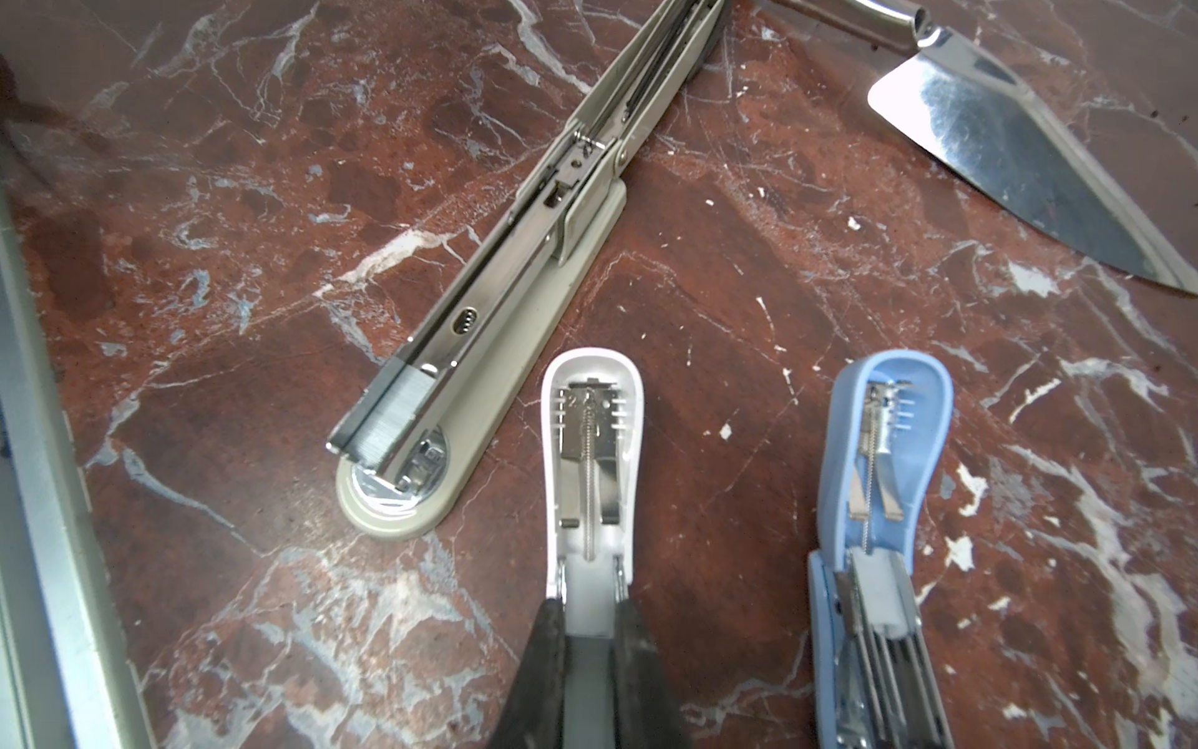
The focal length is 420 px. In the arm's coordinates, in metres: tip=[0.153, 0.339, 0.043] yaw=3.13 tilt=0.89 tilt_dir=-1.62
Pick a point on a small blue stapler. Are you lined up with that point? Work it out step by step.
Small blue stapler: pixel (880, 706)
Where the gripper would land if lowered vertically: (576, 614)
Error right in the image ≈ 0.077 m
Error up in the image ≈ -0.020 m
Image right, in the arm's axes = (cos(yaw), sin(yaw)) = (cos(3.13), sin(3.13)) = (-1.000, 0.012)
Image up, in the arm's axes = (-sin(yaw), cos(yaw)) = (-0.012, -1.000)
Move = error right × image right + error up × image up = 0.077 × (-1.000, 0.012) + (-0.020) × (-0.012, -1.000) = (-0.077, 0.021) m
Goal = tip + move = (0.153, 0.339) + (-0.077, 0.021) = (0.076, 0.360) m
Distance to move = √((-0.077)² + 0.021²) = 0.080 m
Lined up (within 0.02 m)? 0.080 ≥ 0.02, so no
